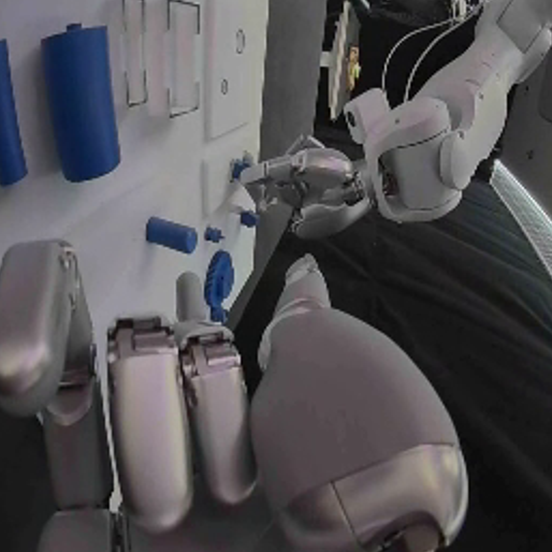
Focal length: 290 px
Operator: Point to a thick cylinder.
Robot: (80, 99)
Operator: What's the distance between pixel (482, 400) and the short peg at (172, 233)? Roughly is fine. Don't use digits.
Robot: One thousand fifty millimetres.
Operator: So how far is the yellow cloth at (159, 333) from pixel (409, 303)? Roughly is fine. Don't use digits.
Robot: No yellow cloth visible.
Operator: Depth to pixel (336, 5), please. Roughly is fine. Don't use digits.
Robot: One thousand four hundred thirty-five millimetres.
Operator: farther from camera: pixel (24, 473) or pixel (411, 3)?
Robot: Pixel (411, 3).
